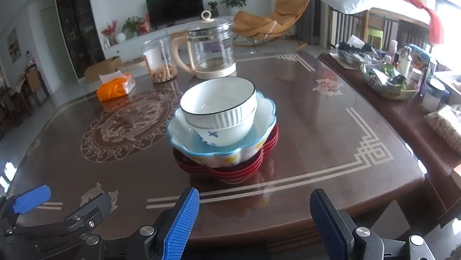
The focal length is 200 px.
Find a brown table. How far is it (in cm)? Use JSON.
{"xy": [319, 134], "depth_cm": 39.4}
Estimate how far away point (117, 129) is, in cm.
46.6
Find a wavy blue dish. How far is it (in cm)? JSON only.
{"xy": [264, 117], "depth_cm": 30.1}
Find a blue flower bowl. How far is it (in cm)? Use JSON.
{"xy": [219, 134], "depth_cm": 26.8}
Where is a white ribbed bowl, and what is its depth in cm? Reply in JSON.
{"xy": [219, 104], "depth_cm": 31.3}
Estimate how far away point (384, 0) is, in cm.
130.6
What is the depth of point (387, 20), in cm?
190.4
